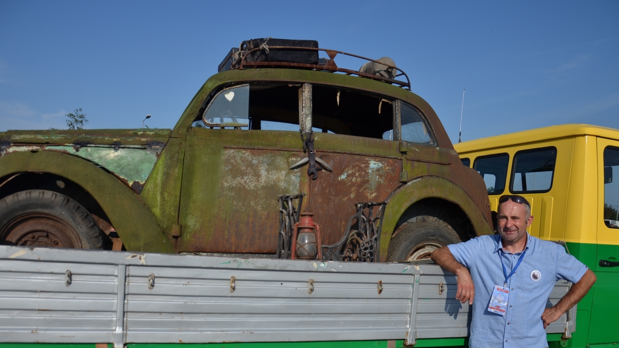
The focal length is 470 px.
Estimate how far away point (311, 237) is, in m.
3.326
